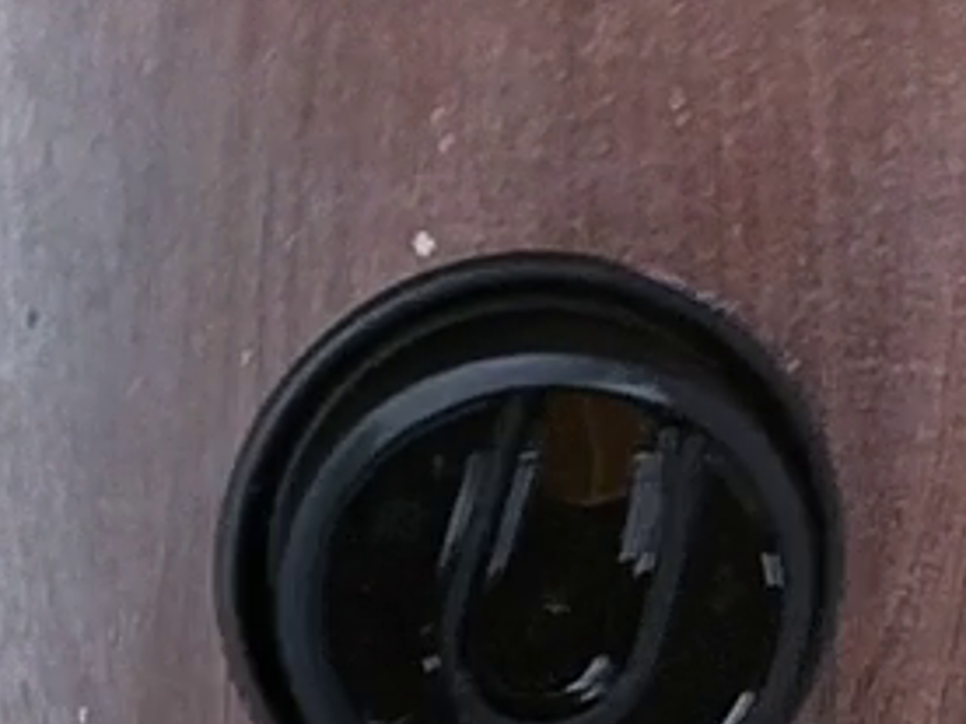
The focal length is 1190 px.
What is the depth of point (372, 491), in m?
0.147
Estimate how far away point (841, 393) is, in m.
0.271
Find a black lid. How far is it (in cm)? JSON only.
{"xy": [533, 533], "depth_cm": 14.9}
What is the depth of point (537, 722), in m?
0.152
